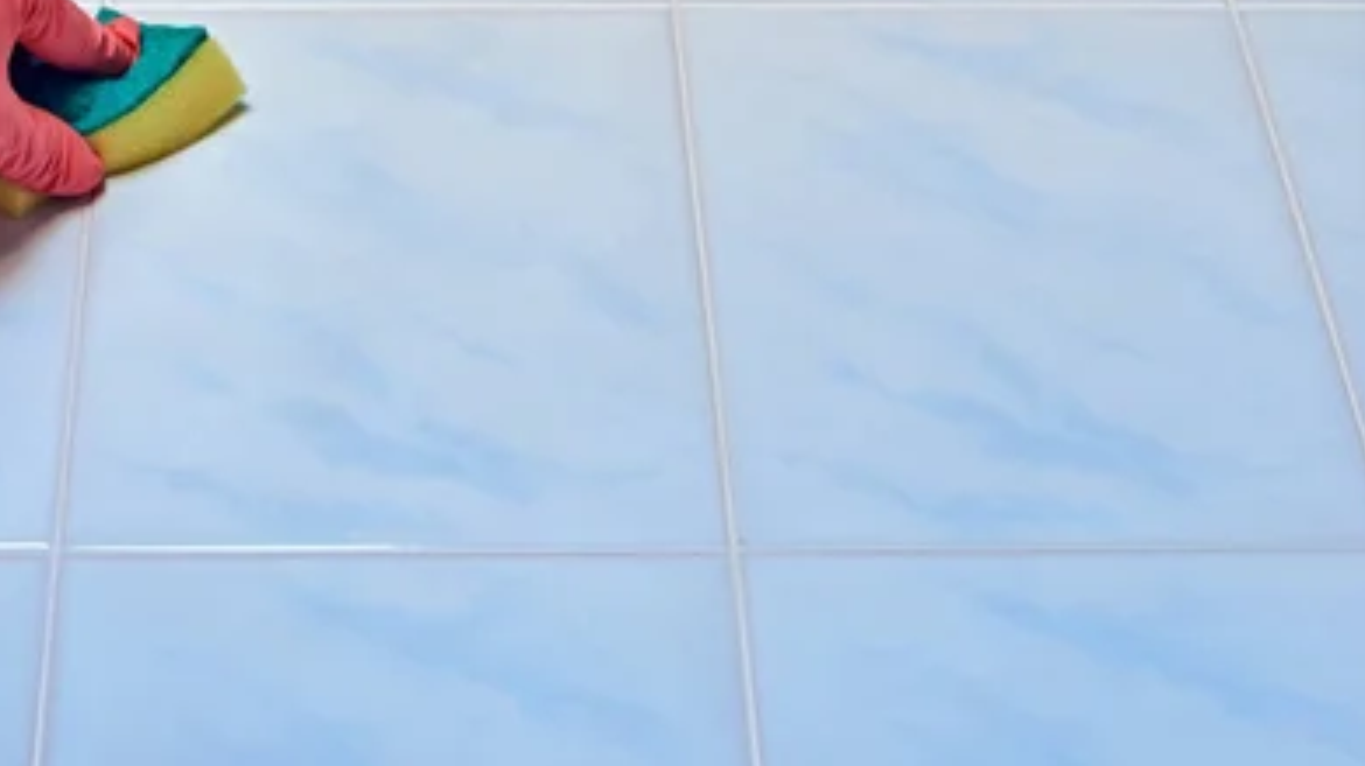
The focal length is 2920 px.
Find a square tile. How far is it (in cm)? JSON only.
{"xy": [1013, 288], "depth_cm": 100.2}
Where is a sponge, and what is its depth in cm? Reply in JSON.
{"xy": [124, 106], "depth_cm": 101.7}
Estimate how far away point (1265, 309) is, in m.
1.000
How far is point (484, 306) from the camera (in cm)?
99.9
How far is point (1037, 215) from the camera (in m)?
1.017
